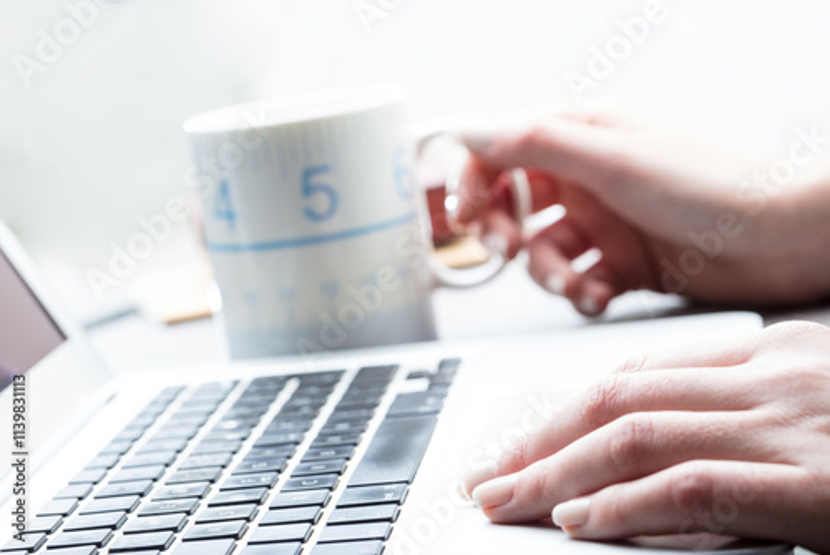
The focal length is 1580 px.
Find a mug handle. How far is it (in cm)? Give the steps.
Position in the image: (452, 215)
Edge pixels: (445, 128), (478, 284)
Size in pixels = √((478 − 445)² + (284 − 128)²) = 159 px
Actual size ≈ 5.9 cm
Distance from the camera = focal length × actual size ÷ size in pixels = 1580 × 5.9 ÷ 159 = 58.6 cm
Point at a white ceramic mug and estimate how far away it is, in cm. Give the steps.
Position in the image: (317, 225)
Edge pixels: (254, 102), (377, 344)
Size in pixels = √((377 − 254)² + (344 − 102)²) = 271 px
Actual size ≈ 9.2 cm
Distance from the camera = focal length × actual size ÷ size in pixels = 1580 × 9.2 ÷ 271 = 53.6 cm
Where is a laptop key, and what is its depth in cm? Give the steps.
Position in the image: (395, 451)
Edge pixels: (349, 484), (434, 416)
Size in pixels = √((434 − 349)² + (484 − 416)²) = 109 px
Actual size ≈ 3.0 cm
Distance from the camera = focal length × actual size ÷ size in pixels = 1580 × 3.0 ÷ 109 = 43.5 cm
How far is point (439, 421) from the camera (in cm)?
46.3
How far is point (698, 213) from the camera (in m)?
0.556
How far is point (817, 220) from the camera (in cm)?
55.4
